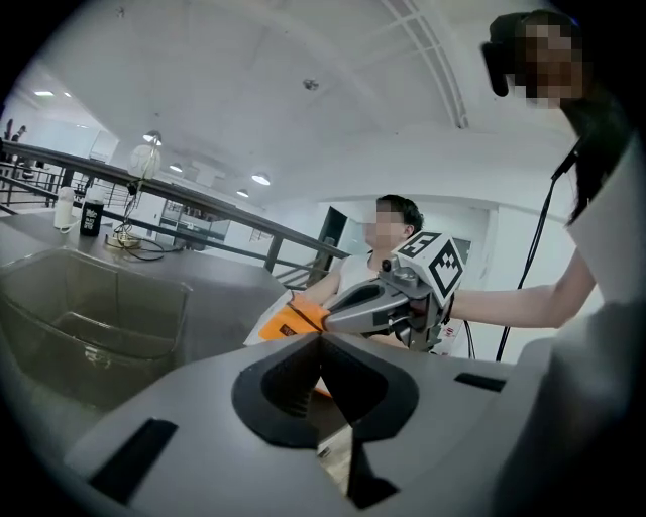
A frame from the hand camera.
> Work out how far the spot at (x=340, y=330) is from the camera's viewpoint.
~161 mm
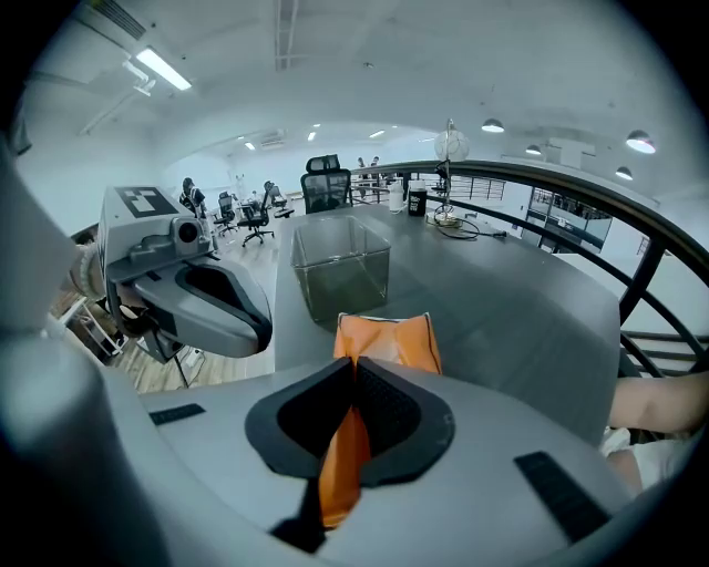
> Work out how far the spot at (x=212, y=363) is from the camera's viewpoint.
~1019 mm
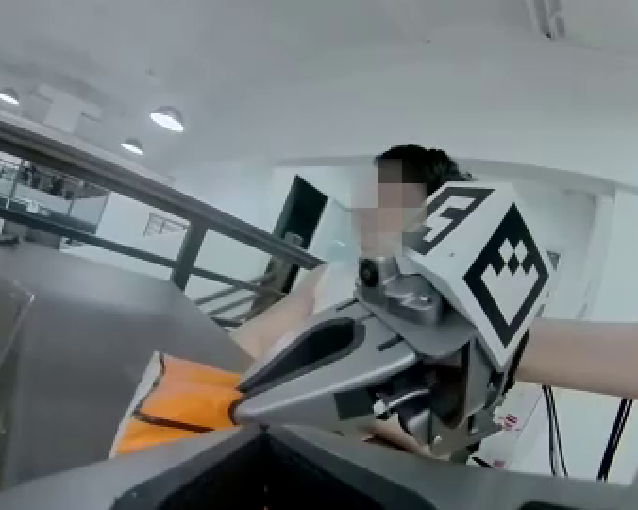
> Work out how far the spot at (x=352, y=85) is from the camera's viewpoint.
~2875 mm
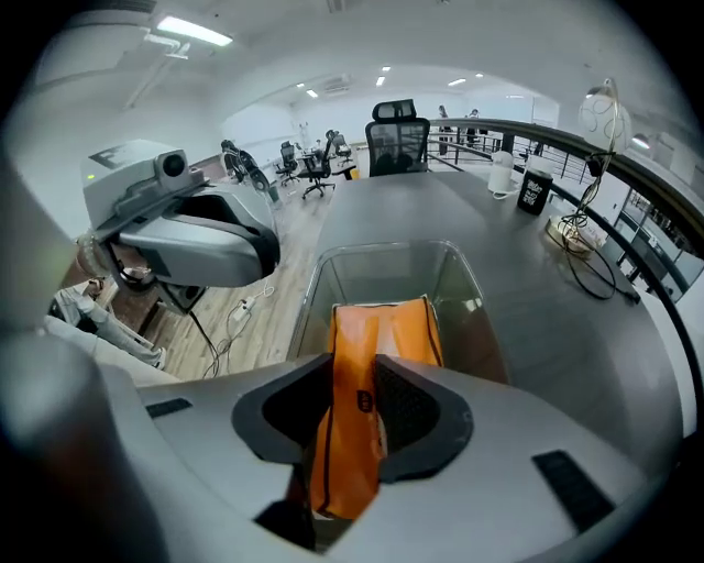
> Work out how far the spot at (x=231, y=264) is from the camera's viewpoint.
~65 mm
